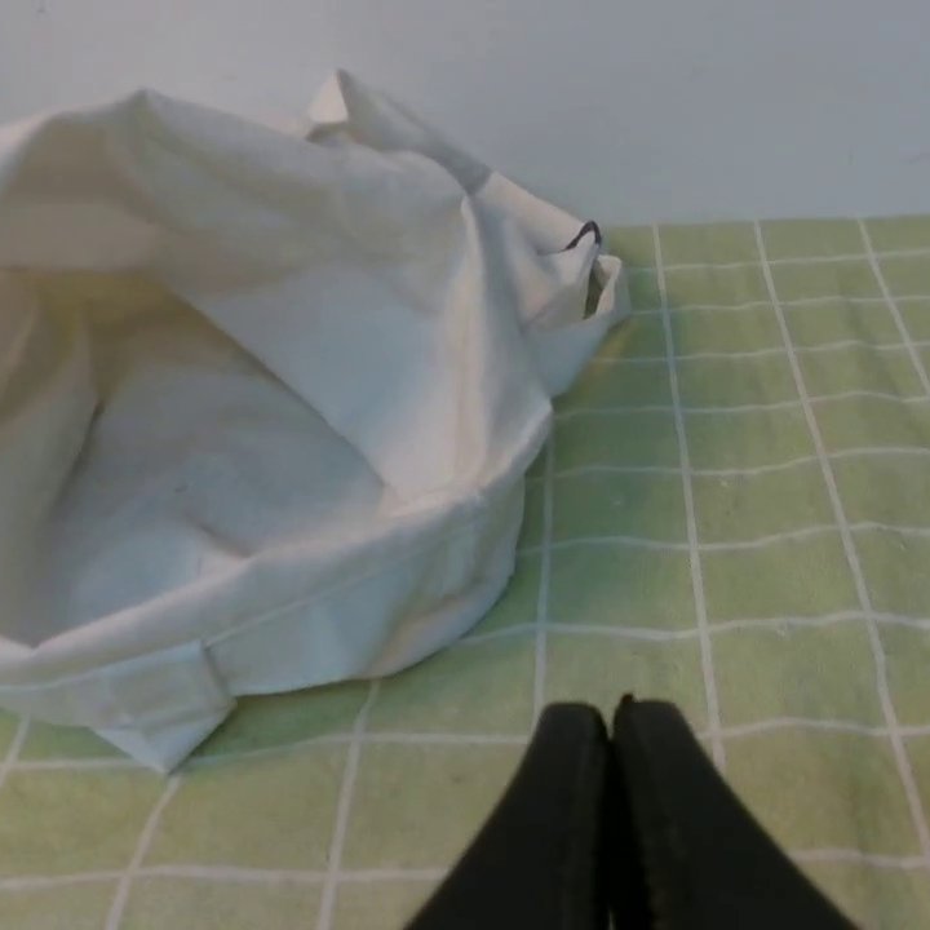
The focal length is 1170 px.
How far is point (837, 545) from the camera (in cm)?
37.7
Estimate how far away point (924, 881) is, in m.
0.282
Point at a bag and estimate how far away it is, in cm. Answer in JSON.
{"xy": [182, 340], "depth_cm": 42.0}
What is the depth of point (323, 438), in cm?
41.0
